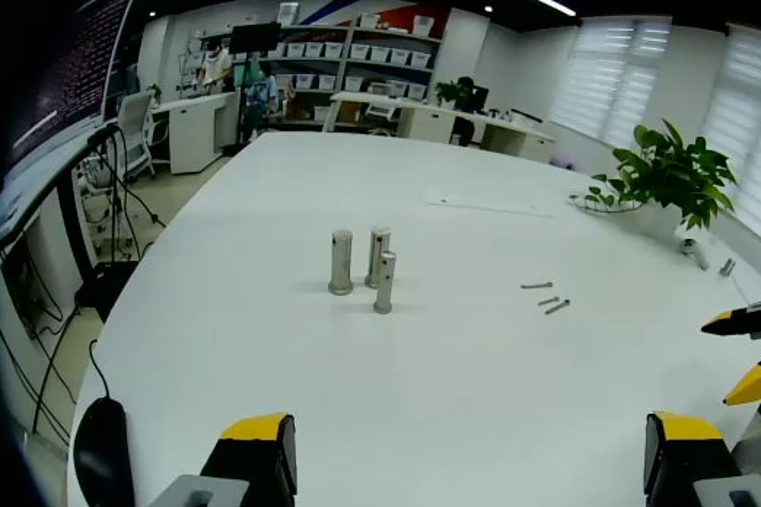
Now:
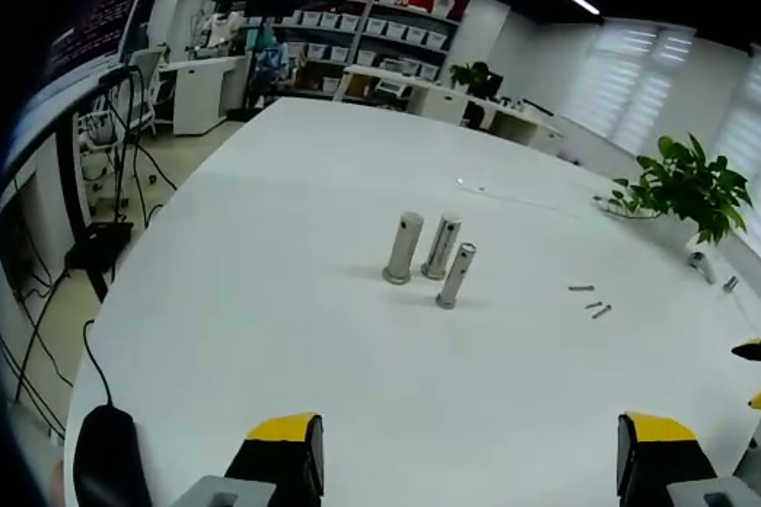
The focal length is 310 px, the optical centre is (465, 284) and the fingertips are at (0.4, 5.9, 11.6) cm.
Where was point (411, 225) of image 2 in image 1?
[341, 240]
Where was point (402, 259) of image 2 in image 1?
[340, 272]
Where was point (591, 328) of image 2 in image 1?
[543, 325]
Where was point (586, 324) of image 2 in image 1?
[538, 320]
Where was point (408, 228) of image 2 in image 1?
[339, 243]
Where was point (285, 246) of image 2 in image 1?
[252, 268]
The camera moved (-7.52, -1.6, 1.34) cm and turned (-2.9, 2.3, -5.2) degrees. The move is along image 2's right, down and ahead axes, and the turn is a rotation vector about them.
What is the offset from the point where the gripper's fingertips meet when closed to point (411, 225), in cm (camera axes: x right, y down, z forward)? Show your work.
In image 1: (341, 240)
Lens distortion: too large to triangulate
Estimated depth ~ 25.1 cm
Right of the camera ~ -4.5 cm
Down from the camera ~ -5.0 cm
Offset = (right, down, depth) - fingertips = (-4.5, -5.0, 25.1) - (0.4, 5.9, 11.6) = (-4.9, -10.9, 13.5) cm
Between the fingers? no
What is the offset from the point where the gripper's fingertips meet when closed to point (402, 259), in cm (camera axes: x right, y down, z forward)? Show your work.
In image 1: (340, 272)
Lens distortion: too large to triangulate
Estimated depth ~ 27.1 cm
Right of the camera = (x - centre x) * depth / focal length = (402 - 465) * 27.1 / 310 = -5.5 cm
Down from the camera = (y - centre y) * depth / focal length = (259 - 284) * 27.1 / 310 = -2.2 cm
Offset = (right, down, depth) - fingertips = (-5.5, -2.2, 27.1) - (0.4, 5.9, 11.6) = (-5.9, -8.1, 15.5) cm
Between the fingers? no
